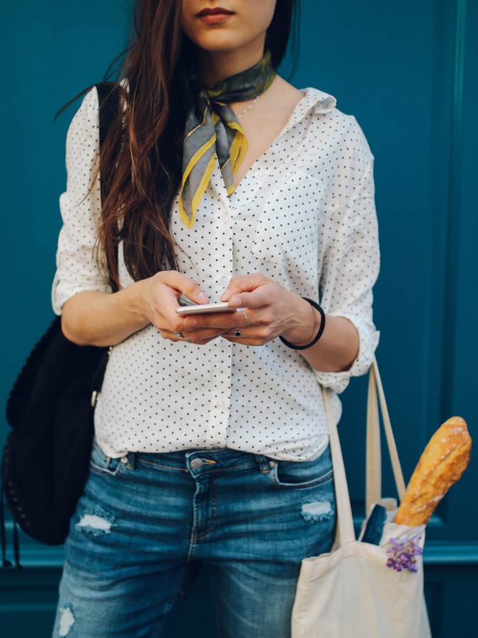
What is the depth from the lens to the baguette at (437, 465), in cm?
131.5
